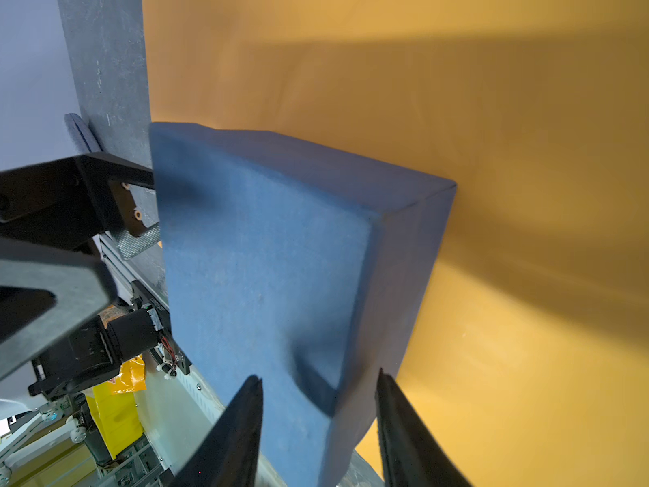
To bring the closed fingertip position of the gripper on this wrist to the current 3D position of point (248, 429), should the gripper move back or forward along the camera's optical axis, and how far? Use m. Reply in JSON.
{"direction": "back", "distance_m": 0.021}

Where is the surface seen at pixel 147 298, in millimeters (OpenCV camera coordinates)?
(-299, 87, 457)

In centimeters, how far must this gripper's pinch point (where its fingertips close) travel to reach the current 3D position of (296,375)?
0.9

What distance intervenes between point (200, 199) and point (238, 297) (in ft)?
0.14

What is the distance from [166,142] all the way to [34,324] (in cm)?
7.7

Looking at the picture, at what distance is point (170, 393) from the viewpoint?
0.51 metres

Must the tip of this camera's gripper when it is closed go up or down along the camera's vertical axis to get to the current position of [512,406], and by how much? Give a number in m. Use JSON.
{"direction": "down", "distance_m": 0.022}

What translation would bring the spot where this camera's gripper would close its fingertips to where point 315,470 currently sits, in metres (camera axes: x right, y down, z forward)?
(-0.001, 0.033, 0.010)

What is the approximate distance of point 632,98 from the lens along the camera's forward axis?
0.272ft

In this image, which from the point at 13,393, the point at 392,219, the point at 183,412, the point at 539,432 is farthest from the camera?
the point at 183,412

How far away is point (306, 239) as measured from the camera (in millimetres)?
81

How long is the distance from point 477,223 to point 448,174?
0.02m

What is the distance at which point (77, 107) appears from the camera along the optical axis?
0.49 meters

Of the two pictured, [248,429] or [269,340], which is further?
[269,340]

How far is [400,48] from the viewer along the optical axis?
0.391ft

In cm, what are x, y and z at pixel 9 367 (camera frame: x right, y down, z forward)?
(-10.5, 3.9, 9.0)

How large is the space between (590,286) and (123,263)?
656 millimetres

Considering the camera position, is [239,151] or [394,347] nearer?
[239,151]

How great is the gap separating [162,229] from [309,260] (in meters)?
0.10

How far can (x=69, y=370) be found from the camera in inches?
13.13

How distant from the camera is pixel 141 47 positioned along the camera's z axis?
276 mm

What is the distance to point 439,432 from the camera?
15.7 cm

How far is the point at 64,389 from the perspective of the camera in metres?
0.34

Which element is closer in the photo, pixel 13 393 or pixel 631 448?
pixel 631 448

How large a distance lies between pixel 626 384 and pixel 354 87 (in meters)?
0.16

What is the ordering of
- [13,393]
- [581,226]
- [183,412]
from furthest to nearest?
1. [183,412]
2. [13,393]
3. [581,226]

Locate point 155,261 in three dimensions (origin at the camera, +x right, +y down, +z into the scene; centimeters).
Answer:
(-25.5, 2.4, 40.7)
